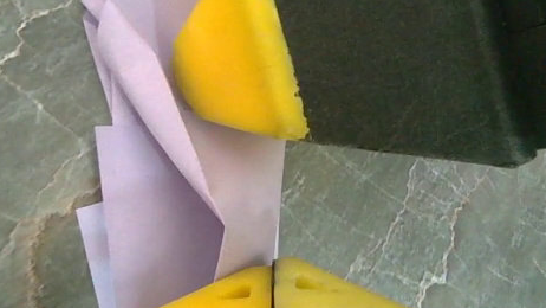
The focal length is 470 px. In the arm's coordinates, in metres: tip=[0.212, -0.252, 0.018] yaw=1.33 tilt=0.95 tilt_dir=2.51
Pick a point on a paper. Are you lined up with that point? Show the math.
Paper: at (184, 216)
Where the gripper would land if it went straight down: (260, 288)
Gap right in the image ~ -0.019 m
Gap up in the image ~ 0.014 m
Image right, in the arm's axes = (cos(yaw), sin(yaw)) = (cos(1.33), sin(1.33)) = (0.238, 0.971)
Image up, in the arm's axes = (-sin(yaw), cos(yaw)) = (-0.971, 0.238)
Move = gap right * image right + gap up * image up = -0.019 * (0.238, 0.971) + 0.014 * (-0.971, 0.238) = (-0.018, -0.015) m
Target = tip + move = (0.212, -0.252) + (-0.018, -0.015) = (0.194, -0.267) m
Length of the move = sqrt((-0.018)**2 + (-0.015)**2) = 0.023 m
Lined up (within 0.02 m)? 0.023 >= 0.02, so no
